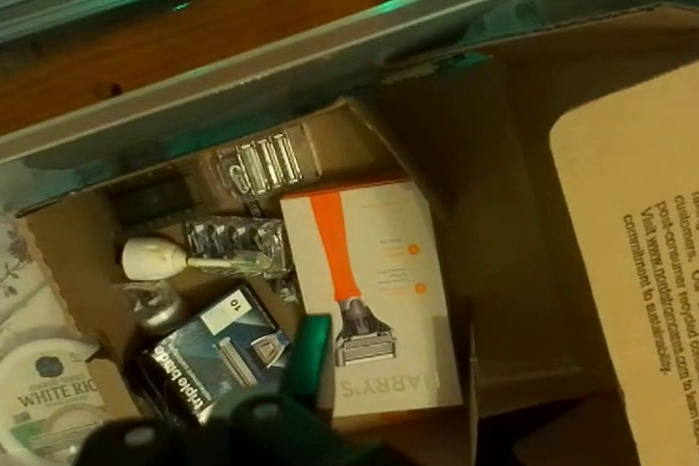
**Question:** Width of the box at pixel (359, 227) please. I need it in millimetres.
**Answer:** Approximately 108 millimetres.

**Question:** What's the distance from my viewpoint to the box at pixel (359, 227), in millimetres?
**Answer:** Approximately 523 millimetres.

